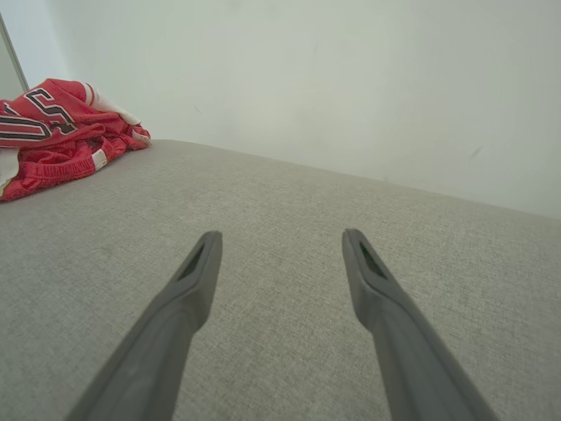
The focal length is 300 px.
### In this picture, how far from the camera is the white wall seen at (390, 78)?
Maybe 468mm.

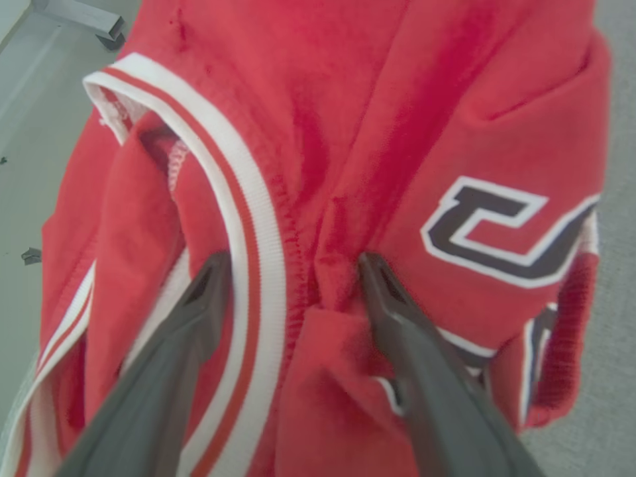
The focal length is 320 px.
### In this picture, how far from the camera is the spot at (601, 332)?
Maybe 126mm.

